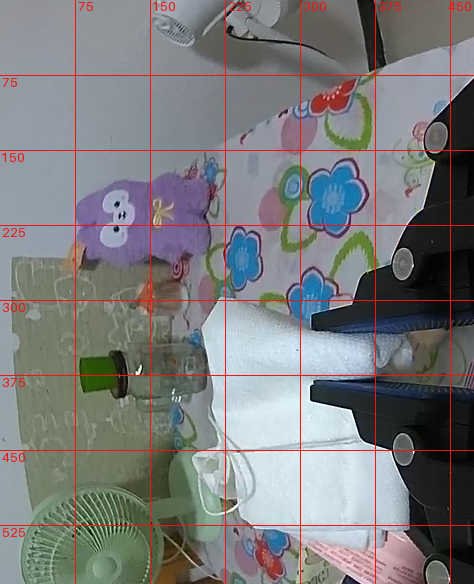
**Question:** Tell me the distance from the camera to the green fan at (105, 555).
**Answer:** About 434 mm from the camera.

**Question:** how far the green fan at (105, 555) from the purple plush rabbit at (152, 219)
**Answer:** The distance is about 477 mm.

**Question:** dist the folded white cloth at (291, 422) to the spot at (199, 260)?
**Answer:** roughly 528 mm

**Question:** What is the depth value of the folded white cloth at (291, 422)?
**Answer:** Estimated at 128 mm.

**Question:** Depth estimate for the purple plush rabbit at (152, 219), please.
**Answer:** About 592 mm from the camera.

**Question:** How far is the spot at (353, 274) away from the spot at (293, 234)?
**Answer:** They're about 99 mm apart.

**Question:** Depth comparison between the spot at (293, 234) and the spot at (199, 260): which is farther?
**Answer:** The farther one is the spot at (199, 260).

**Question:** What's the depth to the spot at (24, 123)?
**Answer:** Roughly 603 mm from the viewpoint.

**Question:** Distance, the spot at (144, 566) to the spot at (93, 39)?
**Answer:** Just about 922 mm.

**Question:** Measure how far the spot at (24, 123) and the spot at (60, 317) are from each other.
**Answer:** About 354 mm.

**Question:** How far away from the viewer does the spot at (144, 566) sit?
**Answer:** The spot at (144, 566) sits about 469 mm away.

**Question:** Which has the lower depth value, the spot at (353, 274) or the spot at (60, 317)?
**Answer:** Pretty sure it's the spot at (353, 274).

